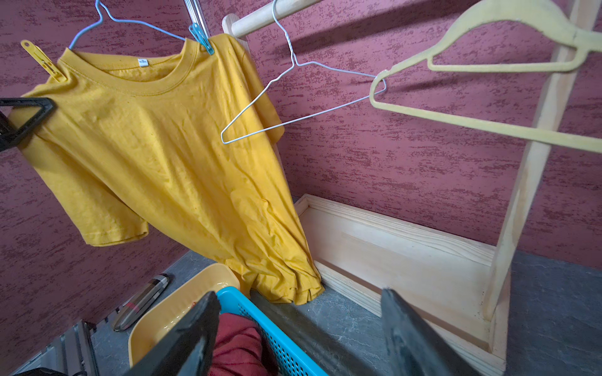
What about the mustard yellow t-shirt at [132, 159], within 110 cm of the jaw tips?
A: No
B: Yes
Answer: B
